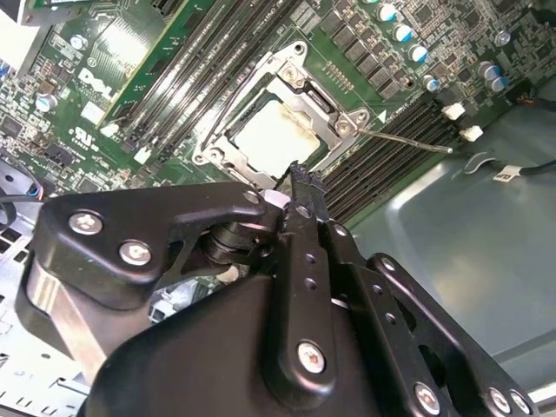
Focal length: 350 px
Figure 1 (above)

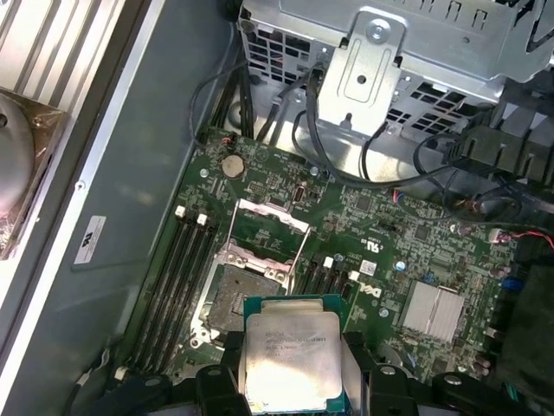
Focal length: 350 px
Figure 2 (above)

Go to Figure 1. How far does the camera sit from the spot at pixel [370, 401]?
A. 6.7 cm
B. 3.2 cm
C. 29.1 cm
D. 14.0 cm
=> A
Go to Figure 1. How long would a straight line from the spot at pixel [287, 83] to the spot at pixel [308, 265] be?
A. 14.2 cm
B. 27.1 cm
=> A
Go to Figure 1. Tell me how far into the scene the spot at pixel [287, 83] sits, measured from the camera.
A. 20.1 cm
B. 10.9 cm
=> A
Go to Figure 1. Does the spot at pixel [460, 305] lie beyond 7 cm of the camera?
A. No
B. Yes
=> B
